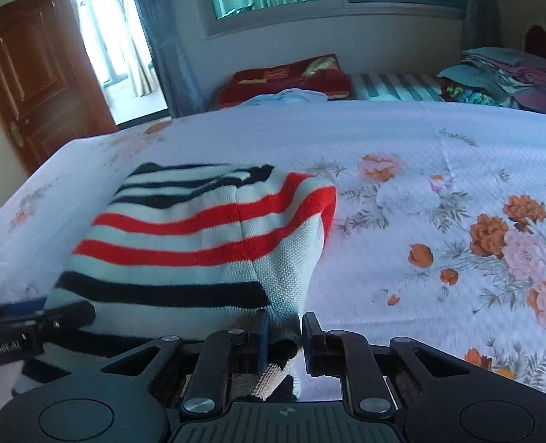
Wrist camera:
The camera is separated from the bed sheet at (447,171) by 28 cm.
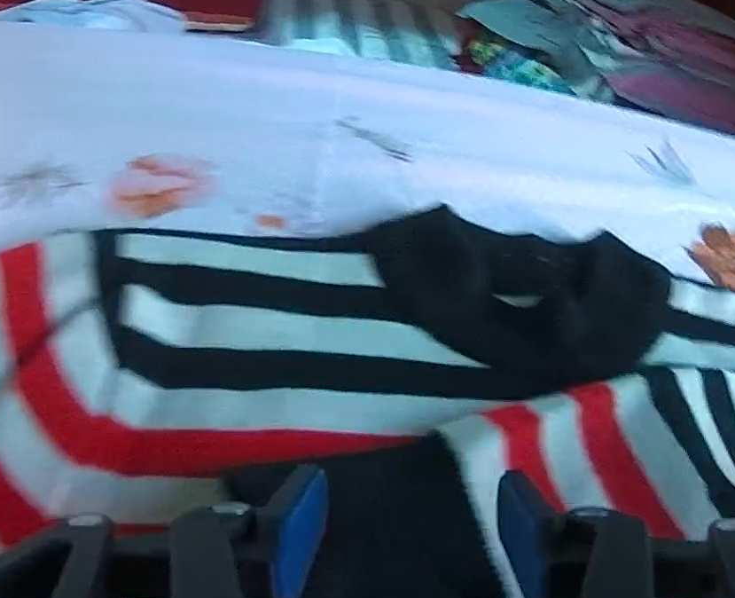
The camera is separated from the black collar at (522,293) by 30 cm.
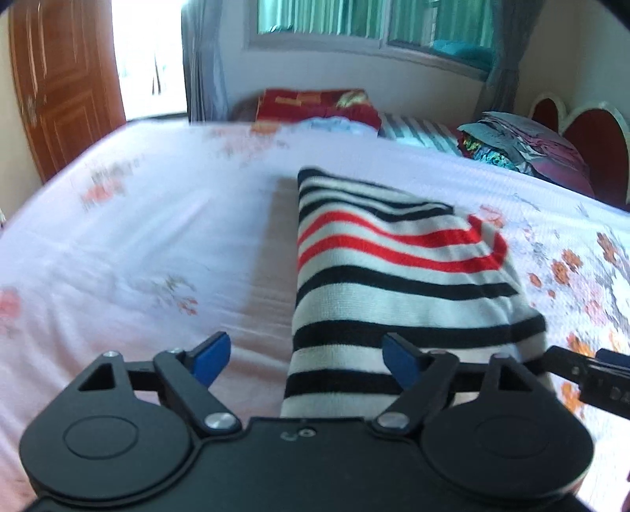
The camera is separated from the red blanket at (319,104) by 137 cm.
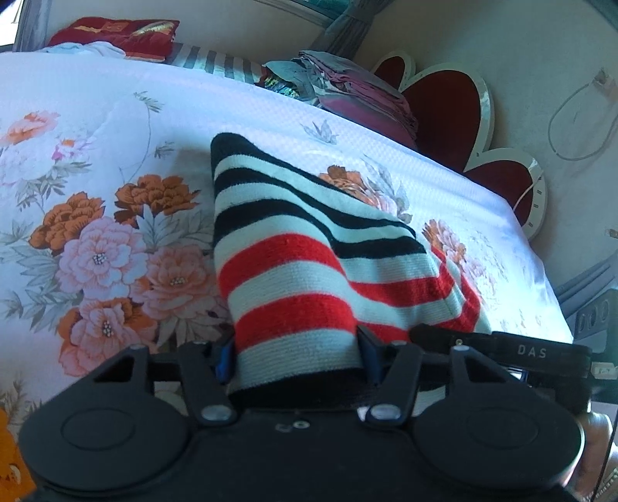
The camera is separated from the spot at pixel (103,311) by 13 cm.
